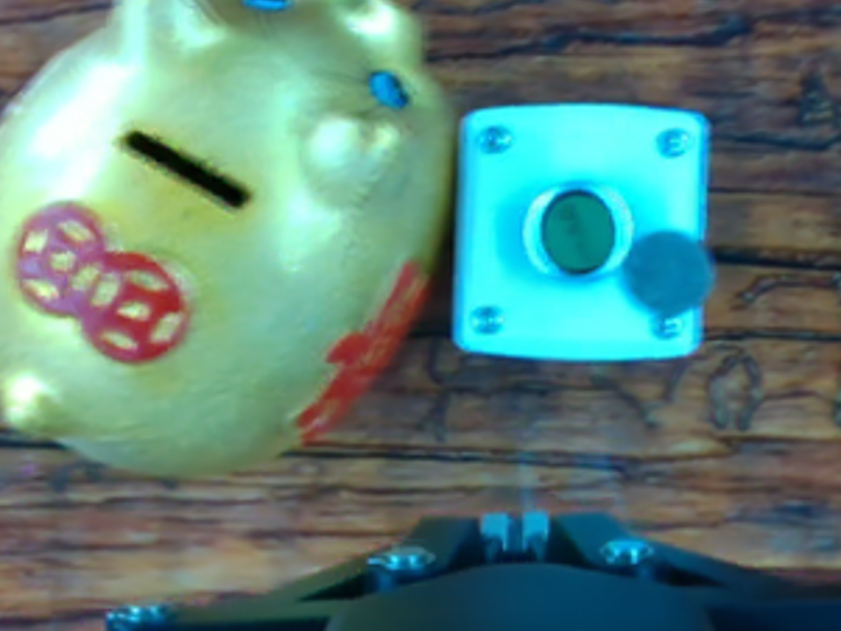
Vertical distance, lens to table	44 cm
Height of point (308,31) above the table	9 cm
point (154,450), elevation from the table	10 cm
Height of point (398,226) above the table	9 cm
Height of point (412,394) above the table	0 cm
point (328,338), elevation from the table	10 cm
